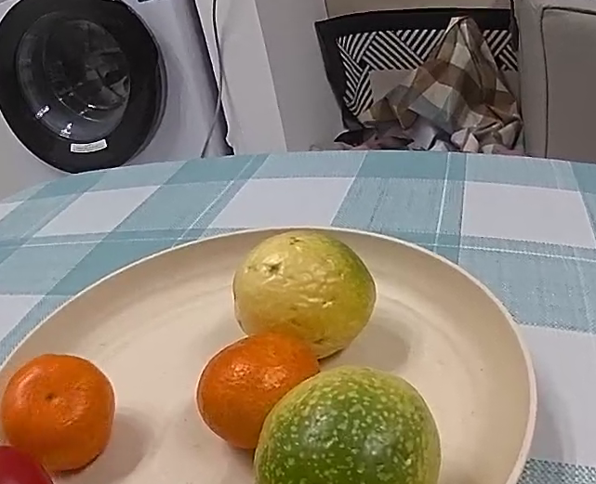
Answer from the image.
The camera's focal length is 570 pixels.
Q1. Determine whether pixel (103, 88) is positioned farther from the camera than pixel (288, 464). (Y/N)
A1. Y

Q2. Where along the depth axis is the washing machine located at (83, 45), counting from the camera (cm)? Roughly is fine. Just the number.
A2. 142

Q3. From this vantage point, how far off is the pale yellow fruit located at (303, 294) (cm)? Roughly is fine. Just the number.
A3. 19

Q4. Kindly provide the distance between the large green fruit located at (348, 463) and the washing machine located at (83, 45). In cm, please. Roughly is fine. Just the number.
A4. 154

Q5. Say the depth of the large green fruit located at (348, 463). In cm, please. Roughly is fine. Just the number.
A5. 12

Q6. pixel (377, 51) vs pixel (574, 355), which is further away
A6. pixel (377, 51)

